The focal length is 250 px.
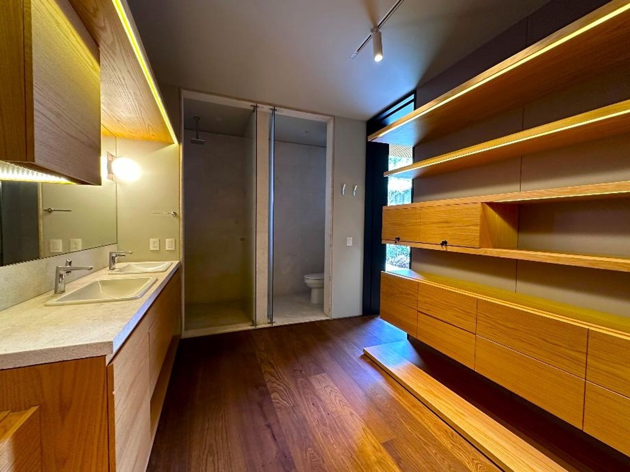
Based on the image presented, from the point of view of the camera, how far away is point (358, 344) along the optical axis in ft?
8.58

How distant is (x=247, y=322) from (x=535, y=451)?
2717mm

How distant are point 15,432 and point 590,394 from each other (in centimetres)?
206

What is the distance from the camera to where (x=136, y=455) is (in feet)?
3.53

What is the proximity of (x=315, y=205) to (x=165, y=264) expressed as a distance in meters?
2.68

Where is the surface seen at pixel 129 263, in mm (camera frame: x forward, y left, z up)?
(2311, 1737, -254)

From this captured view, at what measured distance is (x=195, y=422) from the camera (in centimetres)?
157

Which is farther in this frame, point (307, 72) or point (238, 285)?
point (238, 285)

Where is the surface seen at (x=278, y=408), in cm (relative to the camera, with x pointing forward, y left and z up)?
(170, 25, -120)

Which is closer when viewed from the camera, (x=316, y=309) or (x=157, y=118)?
(x=157, y=118)

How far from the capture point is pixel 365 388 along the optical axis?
1.93m

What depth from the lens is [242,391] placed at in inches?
73.9

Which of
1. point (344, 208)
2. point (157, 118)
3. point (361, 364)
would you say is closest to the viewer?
point (157, 118)

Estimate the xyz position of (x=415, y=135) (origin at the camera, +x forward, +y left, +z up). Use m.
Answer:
(2.28, -0.93, 0.93)

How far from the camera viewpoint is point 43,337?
2.67ft

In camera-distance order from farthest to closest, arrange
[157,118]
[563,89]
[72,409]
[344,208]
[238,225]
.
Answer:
[238,225] → [344,208] → [157,118] → [563,89] → [72,409]

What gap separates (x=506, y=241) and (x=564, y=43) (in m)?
1.09

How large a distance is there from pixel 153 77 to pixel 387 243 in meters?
2.24

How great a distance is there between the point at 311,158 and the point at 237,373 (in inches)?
136

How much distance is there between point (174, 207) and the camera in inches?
99.3

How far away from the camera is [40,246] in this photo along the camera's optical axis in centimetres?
134

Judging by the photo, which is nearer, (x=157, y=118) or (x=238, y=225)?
(x=157, y=118)

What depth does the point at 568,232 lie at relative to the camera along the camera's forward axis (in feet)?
4.75
